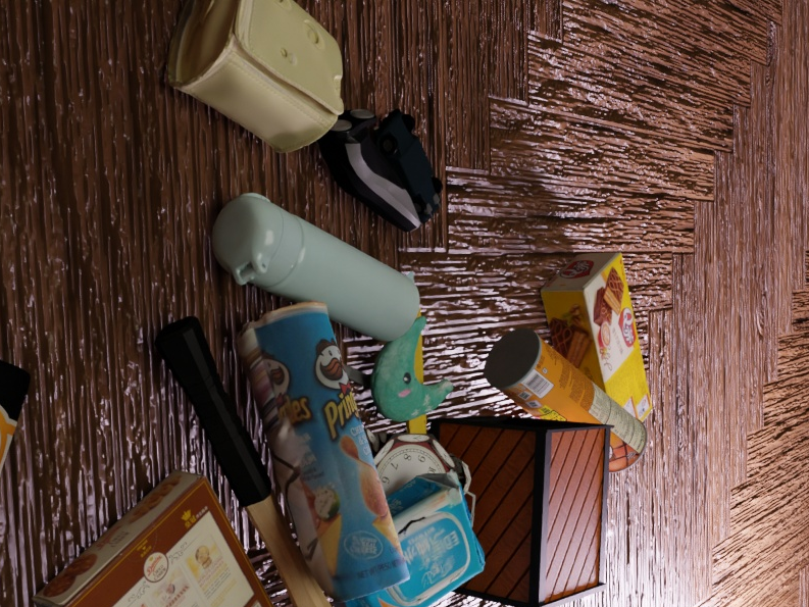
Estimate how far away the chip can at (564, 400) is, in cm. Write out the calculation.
Edge pixels: (495, 343), (635, 461)
Real size parallel to the image plane ≈ 20.8 cm
Apparent size = √((635 - 495)² + (461 - 343)²) = 183 px
Focal length ≈ 940 px
Depth = focal length · real size / apparent size = 940 · 20.8 / 183 = 106.8 cm
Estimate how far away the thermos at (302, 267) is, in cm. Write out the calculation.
Edge pixels: (214, 220), (411, 327)
Real size parallel to the image plane ≈ 18.8 cm
Apparent size = √((411 - 214)² + (327 - 220)²) = 224 px
Depth = focal length · real size / apparent size = 940 · 18.8 / 224 = 78.9 cm
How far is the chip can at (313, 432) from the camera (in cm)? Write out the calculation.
Edge pixels: (279, 309), (362, 595)
Real size parallel to the image plane ≈ 23.4 cm
Apparent size = √((362 - 279)² + (595 - 309)²) = 298 px
Depth = focal length · real size / apparent size = 940 · 23.4 / 298 = 73.8 cm
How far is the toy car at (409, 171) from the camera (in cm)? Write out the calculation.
Edge pixels: (386, 115), (439, 208)
Real size parallel to the image plane ≈ 10.2 cm
Apparent size = √((439 - 386)² + (208 - 115)²) = 107 px
Depth = focal length · real size / apparent size = 940 · 10.2 / 107 = 89.6 cm
